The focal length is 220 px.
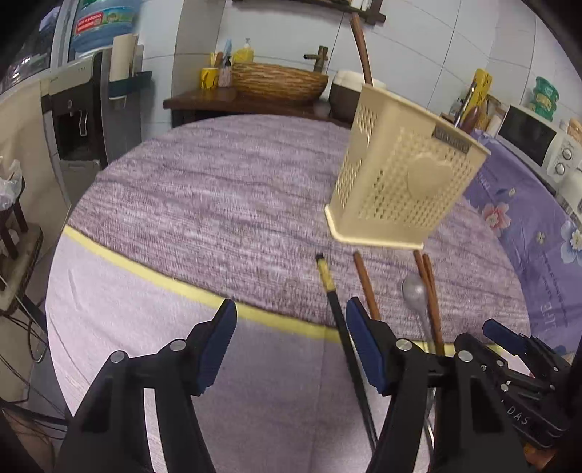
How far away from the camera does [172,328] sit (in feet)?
0.442

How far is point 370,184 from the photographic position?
180 mm

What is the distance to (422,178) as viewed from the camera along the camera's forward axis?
172mm

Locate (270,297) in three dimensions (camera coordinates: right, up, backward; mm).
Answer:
(-16, -41, -171)

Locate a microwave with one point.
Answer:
[535,142]

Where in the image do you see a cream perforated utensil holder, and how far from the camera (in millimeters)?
[404,182], 178 millimeters

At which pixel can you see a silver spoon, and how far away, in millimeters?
(415, 291), 203 millimeters

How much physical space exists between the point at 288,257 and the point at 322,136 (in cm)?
37.5

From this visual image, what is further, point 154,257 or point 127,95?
point 127,95

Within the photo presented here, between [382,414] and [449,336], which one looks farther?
[449,336]

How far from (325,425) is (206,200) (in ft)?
0.785

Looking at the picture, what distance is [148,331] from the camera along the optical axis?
0.417 feet

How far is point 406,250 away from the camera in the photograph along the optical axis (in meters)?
0.245

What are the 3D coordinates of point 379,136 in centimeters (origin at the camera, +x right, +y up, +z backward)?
(6.8, 8.3, -14.8)

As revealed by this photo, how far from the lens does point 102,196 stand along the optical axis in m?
0.204

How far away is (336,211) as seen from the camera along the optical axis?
235 millimetres

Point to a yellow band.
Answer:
(152, 276)

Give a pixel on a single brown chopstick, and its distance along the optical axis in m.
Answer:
(365, 288), 0.193 m

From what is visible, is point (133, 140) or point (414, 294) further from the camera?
point (133, 140)

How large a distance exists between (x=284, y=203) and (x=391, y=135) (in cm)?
14.5

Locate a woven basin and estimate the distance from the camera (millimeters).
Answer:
[279, 82], 595 millimeters

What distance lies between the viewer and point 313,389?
0.127 meters

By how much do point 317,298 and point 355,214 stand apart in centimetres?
8.8
